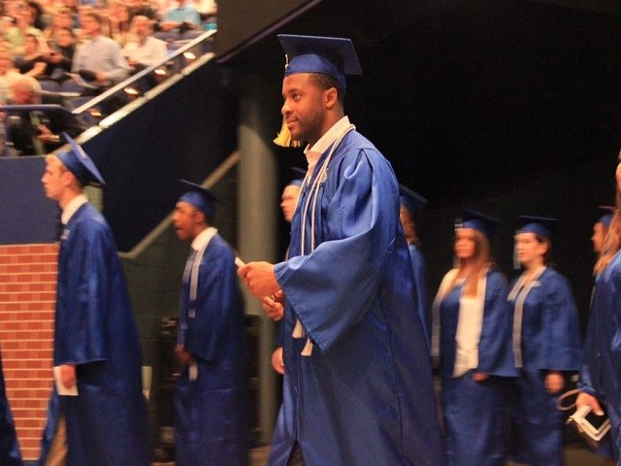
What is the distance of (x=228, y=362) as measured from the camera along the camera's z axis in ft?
24.0

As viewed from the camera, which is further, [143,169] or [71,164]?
[143,169]

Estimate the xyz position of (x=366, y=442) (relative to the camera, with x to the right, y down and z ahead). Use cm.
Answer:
(18, 69, 374)

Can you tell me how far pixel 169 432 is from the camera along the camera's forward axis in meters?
8.80

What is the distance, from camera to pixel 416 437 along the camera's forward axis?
12.4 feet

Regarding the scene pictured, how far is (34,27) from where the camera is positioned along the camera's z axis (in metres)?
12.0

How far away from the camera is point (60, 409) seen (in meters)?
6.21

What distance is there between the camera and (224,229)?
11070 millimetres

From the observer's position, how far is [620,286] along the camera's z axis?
422 cm

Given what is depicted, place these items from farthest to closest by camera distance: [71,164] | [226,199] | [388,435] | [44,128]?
[226,199], [44,128], [71,164], [388,435]

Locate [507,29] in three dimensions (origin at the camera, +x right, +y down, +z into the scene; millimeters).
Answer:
(2115, -2177, 12164)

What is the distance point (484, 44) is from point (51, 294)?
5912 mm

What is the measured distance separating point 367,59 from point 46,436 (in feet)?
22.7

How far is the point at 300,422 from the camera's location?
3844 mm

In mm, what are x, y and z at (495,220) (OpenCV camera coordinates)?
(1247, -82, 7660)

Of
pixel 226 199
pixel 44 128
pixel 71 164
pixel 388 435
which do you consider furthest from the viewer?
pixel 226 199

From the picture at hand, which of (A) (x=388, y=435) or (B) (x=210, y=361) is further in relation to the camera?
(B) (x=210, y=361)

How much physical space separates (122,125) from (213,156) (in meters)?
1.44

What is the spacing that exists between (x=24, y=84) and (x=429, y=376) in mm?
6778

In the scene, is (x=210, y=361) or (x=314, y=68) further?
(x=210, y=361)

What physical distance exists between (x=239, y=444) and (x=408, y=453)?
3.66 meters

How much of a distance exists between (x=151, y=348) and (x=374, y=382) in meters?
6.31

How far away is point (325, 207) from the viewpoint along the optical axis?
3889mm
